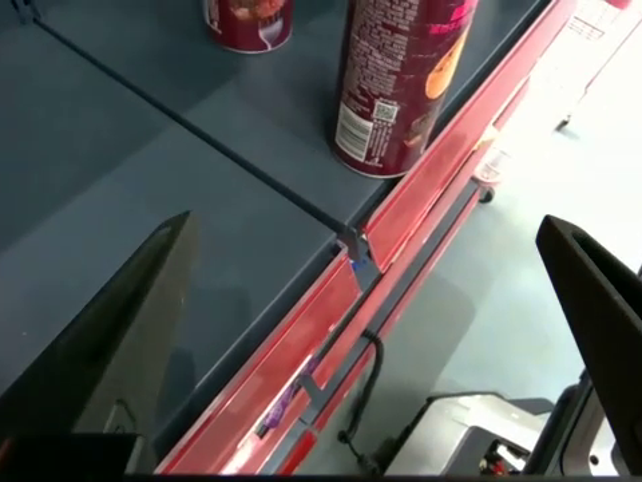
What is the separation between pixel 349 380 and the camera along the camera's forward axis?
103.8 centimetres

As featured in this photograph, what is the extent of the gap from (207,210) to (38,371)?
19.6 centimetres

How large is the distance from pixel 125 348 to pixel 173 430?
0.479ft

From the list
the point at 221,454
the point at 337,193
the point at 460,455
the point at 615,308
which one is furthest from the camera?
the point at 460,455

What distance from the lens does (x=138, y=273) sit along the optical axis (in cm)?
9.6

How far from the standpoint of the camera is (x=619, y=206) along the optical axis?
1527 mm

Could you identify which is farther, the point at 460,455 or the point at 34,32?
the point at 460,455

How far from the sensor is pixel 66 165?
0.27 m

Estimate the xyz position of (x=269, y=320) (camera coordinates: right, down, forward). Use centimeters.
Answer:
(-2.7, 4.3, 23.5)

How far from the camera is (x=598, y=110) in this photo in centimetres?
177.4

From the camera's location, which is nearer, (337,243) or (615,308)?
(615,308)

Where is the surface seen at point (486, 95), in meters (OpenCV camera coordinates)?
(0.132, -0.115, 0.349)

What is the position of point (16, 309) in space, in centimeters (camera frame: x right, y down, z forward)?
(-15.3, 3.5, 22.7)

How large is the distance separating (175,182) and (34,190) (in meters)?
0.08

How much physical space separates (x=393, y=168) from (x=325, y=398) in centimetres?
82.8

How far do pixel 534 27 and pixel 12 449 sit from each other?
44.8 cm

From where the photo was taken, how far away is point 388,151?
0.875ft

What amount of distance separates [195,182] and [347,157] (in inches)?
3.76

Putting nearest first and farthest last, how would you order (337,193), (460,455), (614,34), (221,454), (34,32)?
(221,454) < (337,193) < (34,32) < (460,455) < (614,34)

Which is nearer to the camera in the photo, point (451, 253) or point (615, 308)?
point (615, 308)

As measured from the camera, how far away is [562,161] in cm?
162.7

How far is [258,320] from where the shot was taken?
0.765 feet

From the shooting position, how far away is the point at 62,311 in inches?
9.00
